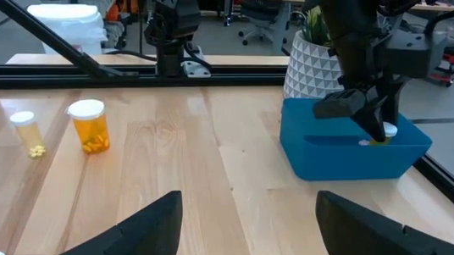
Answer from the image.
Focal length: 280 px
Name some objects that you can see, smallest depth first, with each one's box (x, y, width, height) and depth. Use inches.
1. blue plastic bin: [280, 98, 152, 82], 13.5 in
2. orange pill bottle: [68, 99, 42, 55], 13.9 in
3. white plastic container: [27, 4, 81, 51], 73.3 in

